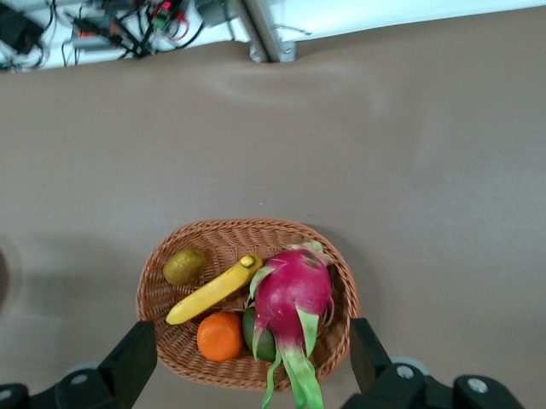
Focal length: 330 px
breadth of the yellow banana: 33 mm
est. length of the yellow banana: 178 mm
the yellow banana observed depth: 501 mm
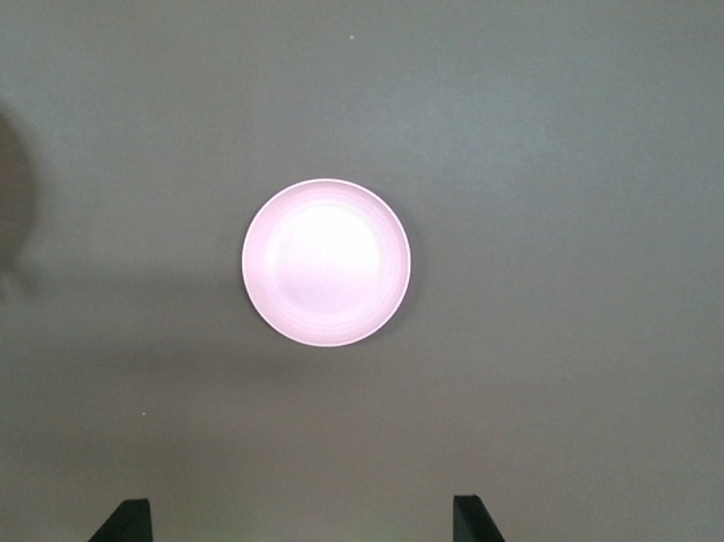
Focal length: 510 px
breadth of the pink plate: 194 mm
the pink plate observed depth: 604 mm
